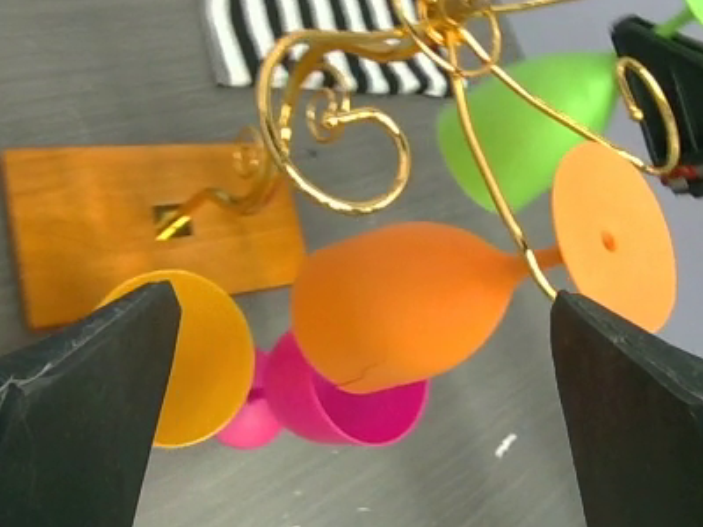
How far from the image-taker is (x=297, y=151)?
23.93 inches

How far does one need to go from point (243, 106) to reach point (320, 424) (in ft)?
1.036

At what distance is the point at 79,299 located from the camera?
0.458 metres

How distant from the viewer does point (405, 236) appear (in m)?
0.326

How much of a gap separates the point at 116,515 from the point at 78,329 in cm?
3.2

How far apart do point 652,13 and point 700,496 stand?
808 mm

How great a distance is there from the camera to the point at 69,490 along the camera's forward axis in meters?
0.099

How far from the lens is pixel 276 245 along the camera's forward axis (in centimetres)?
54.9

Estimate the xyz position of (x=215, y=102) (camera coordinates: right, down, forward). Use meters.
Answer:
(-0.114, -0.135, 0.573)

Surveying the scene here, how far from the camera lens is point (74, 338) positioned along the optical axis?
0.110 meters

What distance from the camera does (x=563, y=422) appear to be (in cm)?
70.5

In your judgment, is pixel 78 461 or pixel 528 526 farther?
pixel 528 526

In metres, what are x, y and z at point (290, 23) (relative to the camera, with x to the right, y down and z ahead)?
(-0.057, -0.224, 0.631)

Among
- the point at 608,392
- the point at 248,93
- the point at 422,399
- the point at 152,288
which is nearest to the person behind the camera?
the point at 608,392

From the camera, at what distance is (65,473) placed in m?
0.098

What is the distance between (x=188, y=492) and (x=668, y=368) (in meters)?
0.439

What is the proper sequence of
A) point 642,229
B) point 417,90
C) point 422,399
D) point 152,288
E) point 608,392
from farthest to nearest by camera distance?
point 417,90 → point 422,399 → point 642,229 → point 152,288 → point 608,392

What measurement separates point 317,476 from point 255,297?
146 mm

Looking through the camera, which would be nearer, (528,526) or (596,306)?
(596,306)

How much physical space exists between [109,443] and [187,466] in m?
0.396

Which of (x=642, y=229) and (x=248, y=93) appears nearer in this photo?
(x=642, y=229)

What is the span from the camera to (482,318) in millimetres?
304

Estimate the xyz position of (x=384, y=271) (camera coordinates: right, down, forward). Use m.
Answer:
(0.015, 0.003, 0.318)
